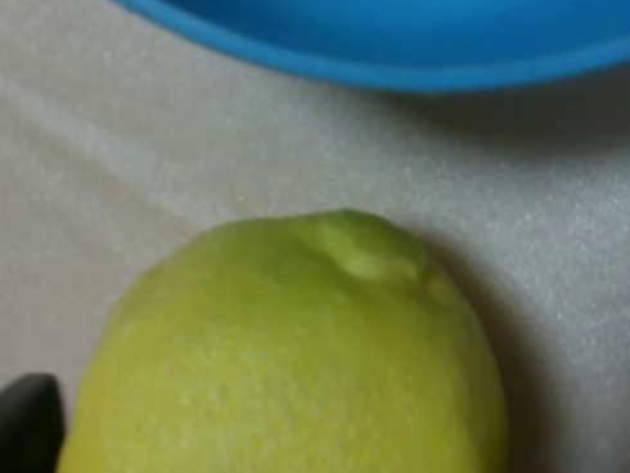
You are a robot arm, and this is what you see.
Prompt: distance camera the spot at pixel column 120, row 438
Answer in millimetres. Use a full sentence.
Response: The camera sees the spot at pixel column 120, row 438 at a depth of 83 millimetres.

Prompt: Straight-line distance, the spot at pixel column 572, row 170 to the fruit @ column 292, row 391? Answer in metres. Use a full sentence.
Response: The distance from the spot at pixel column 572, row 170 to the fruit @ column 292, row 391 is 0.069 metres.

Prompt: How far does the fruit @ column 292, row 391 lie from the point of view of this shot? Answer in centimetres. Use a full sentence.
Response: The estimated depth of the fruit @ column 292, row 391 from the camera is 7.9 centimetres.

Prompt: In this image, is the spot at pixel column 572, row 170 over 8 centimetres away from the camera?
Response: Yes.

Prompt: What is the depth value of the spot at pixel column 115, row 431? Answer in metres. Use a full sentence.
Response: The range from the camera to the spot at pixel column 115, row 431 is 0.084 metres.

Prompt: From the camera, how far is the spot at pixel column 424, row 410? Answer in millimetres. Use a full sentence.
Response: Along the camera's viewing axis, the spot at pixel column 424, row 410 is 82 millimetres out.

